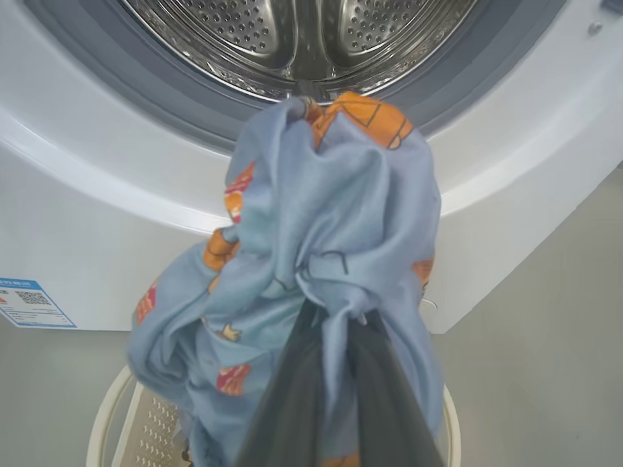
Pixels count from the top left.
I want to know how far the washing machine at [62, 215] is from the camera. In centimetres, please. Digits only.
27.5
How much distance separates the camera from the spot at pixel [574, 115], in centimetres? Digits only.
23.2
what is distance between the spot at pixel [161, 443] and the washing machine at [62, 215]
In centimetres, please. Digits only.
22.3
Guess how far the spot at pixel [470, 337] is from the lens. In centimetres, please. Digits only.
52.9
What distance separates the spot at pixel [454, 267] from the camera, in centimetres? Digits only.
36.5
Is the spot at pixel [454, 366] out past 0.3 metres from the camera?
Yes.
